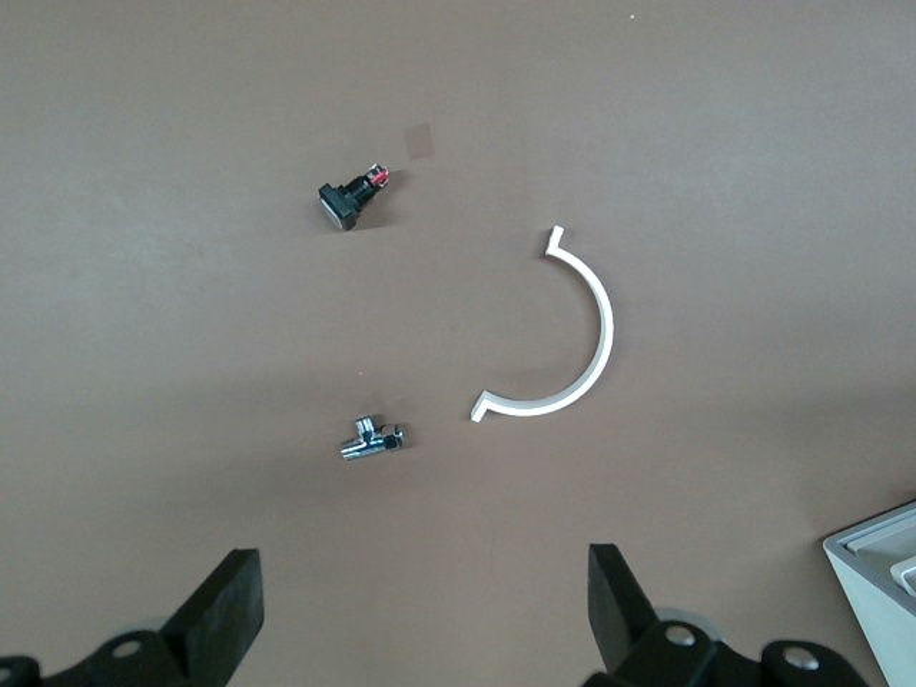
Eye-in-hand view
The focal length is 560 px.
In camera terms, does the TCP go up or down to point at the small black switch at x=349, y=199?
up
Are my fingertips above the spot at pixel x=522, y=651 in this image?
yes
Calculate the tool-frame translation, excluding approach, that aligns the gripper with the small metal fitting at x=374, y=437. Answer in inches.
left by 3.0 / down by 2.1
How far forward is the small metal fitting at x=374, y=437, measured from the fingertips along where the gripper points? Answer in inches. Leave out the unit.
14.4
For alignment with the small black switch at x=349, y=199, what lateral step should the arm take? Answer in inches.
left by 3.4
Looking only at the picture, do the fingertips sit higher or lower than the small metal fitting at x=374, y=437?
lower
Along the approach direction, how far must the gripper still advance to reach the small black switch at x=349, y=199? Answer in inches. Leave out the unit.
13.0
